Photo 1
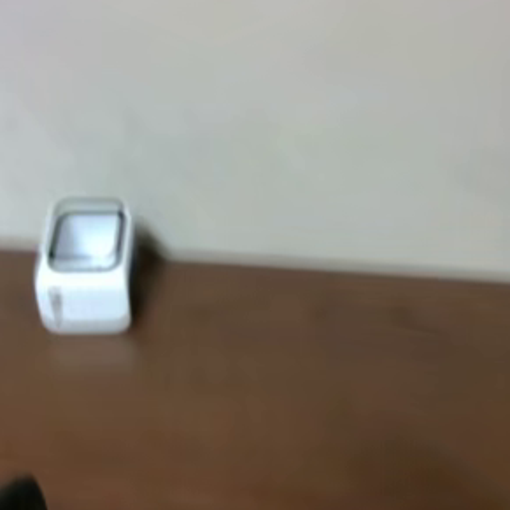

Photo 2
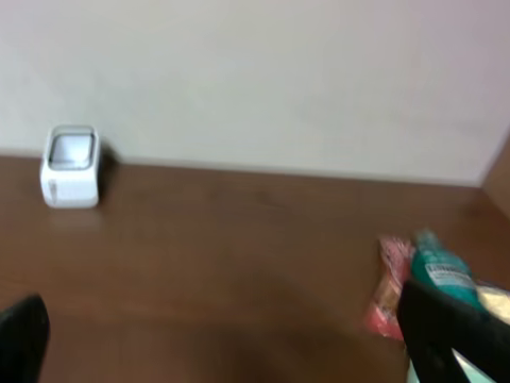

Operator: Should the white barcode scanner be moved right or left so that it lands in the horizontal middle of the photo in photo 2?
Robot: right
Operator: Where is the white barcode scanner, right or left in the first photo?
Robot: left
